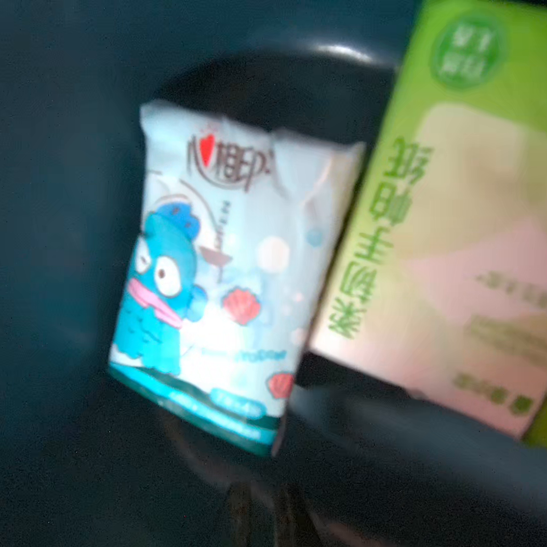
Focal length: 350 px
[INFO] L/R offset from the gripper to the green packet at pixel (545, 120): Right 51 mm
[INFO] Hand cam up/down from the gripper axis for the green packet at pixel (545, 120): Up
[INFO] the green packet at pixel (545, 120) forward separation from fingertips along the approach axis: 8 mm
